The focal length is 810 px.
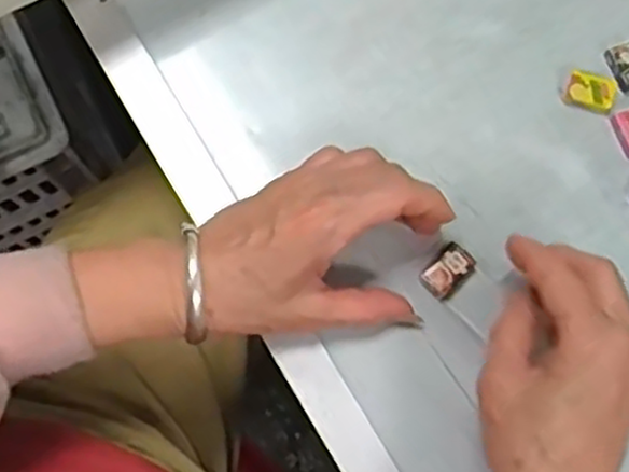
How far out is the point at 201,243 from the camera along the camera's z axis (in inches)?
14.82

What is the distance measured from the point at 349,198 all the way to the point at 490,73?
0.133 metres

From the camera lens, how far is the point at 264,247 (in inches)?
14.09

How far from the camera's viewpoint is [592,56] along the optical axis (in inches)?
17.19

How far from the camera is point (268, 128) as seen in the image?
16.84 inches

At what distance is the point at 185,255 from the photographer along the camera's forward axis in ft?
1.231

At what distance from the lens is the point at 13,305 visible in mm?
342

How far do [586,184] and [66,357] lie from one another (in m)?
0.274

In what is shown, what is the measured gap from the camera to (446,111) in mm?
433

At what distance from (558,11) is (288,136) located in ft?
0.548

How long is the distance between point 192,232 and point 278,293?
5.0cm

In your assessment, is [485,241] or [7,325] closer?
[7,325]

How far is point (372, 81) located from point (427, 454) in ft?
0.644

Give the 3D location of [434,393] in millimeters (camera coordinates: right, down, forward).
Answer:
(59, 78, 397)

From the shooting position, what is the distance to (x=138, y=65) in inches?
17.30

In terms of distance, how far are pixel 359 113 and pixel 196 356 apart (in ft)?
0.592

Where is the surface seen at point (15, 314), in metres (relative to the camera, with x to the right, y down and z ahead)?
(-0.124, 0.032, 0.342)

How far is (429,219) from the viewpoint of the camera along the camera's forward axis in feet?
1.225

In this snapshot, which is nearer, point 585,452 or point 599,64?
point 585,452

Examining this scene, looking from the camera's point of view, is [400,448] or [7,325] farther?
[400,448]

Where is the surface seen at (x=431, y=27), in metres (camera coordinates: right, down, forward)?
(0.064, -0.115, 0.443)

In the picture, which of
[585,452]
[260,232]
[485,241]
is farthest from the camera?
[485,241]

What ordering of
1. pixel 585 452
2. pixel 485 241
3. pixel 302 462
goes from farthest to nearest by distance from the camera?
1. pixel 302 462
2. pixel 485 241
3. pixel 585 452
